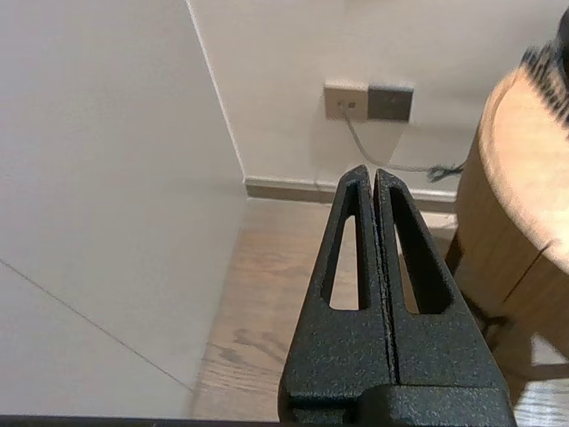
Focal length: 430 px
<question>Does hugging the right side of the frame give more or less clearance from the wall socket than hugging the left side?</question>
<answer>Less</answer>
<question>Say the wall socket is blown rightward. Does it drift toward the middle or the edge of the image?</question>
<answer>The edge</answer>
